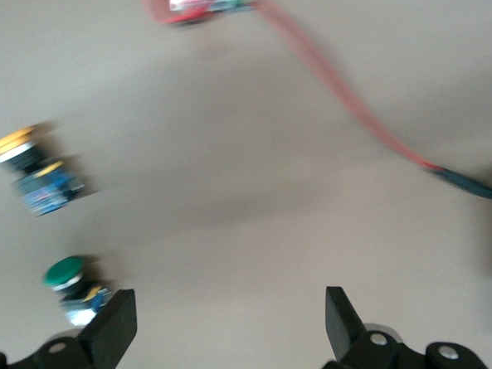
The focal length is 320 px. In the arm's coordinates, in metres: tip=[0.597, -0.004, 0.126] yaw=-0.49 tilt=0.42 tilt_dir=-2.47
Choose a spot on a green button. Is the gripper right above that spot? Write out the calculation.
Green button: pixel (69, 267)
Where the gripper would land: (267, 176)
Offset right in the image ≈ -0.219 m
Offset up in the image ≈ -0.120 m
Image right, in the arm's axes = (cos(yaw), sin(yaw)) = (cos(-0.49), sin(-0.49)) = (0.882, -0.471)
Image up, in the arm's axes = (-sin(yaw), cos(yaw)) = (0.471, 0.882)
Move = offset right · image right + offset up · image up = -0.219 · (0.882, -0.471) + (-0.120) · (0.471, 0.882) = (-0.250, -0.003) m
New position = tip + move = (0.597, -0.004) + (-0.250, -0.003) = (0.347, -0.007) m
Length of the move = √((-0.250)² + (-0.003)²) = 0.250 m
Lined up (within 0.02 m)? 0.250 ≥ 0.02, so no
